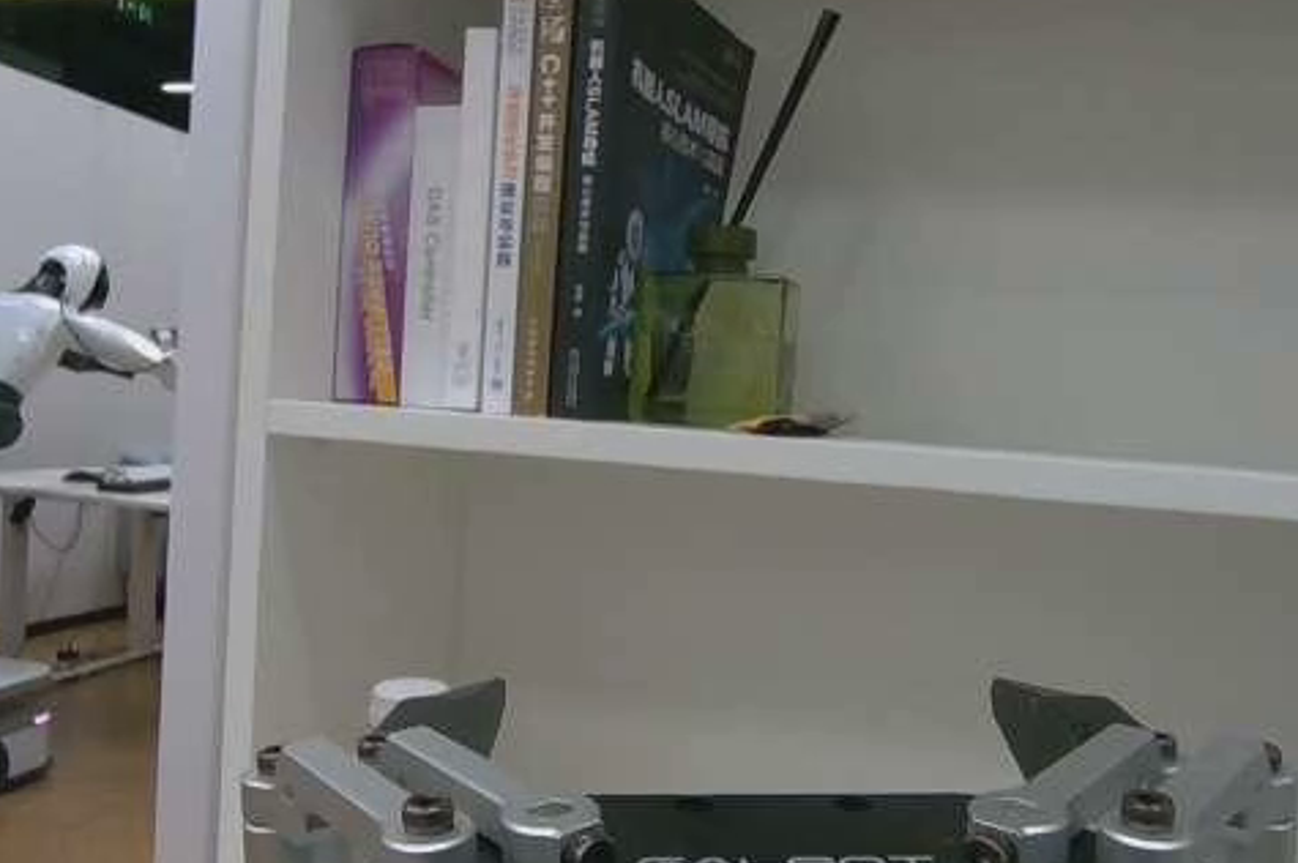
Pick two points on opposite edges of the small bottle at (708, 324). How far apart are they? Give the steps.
True size ≈ 9.1 cm
Endpoints: (638, 320), (793, 330)
Size in the image = √((793 − 638)² + (330 − 320)²) = 155 px
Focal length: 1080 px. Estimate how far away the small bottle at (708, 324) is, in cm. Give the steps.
Distance = focal length × true size / size in the image = 1080 × 9.1 / 155 = 63.4 cm
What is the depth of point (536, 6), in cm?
57.2
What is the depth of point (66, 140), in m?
4.088
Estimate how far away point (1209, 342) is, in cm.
66.4
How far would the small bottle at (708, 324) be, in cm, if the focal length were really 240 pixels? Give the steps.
Distance = focal length × true size / size in the image = 240 × 9.1 / 155 = 14.1 cm
